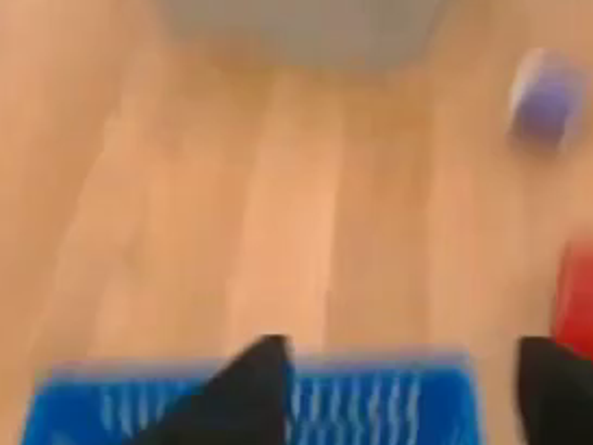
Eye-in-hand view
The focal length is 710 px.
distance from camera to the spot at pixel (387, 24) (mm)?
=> 398 mm
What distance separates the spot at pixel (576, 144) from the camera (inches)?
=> 14.5 in
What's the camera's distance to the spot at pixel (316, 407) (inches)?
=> 9.9 in
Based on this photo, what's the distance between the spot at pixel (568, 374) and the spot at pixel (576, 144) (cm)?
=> 31.1 cm
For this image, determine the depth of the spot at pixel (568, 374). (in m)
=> 0.087 m
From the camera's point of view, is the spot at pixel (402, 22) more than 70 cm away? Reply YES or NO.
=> NO
